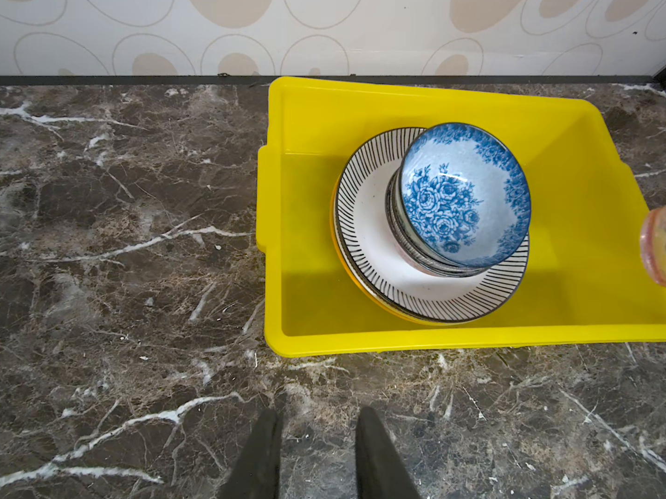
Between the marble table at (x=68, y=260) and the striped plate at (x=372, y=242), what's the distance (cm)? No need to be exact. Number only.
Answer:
31
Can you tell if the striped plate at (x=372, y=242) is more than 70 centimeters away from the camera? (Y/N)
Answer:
N
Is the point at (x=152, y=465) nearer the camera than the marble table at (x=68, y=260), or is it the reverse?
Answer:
point at (x=152, y=465)
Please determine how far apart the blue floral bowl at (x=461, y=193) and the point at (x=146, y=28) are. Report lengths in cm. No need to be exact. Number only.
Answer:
41
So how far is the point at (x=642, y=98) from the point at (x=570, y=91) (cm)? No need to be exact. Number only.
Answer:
13
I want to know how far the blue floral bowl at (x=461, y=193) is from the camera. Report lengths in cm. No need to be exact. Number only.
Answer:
31
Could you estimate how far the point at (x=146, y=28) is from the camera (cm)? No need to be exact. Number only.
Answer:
37
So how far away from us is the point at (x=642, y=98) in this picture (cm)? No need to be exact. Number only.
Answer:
54
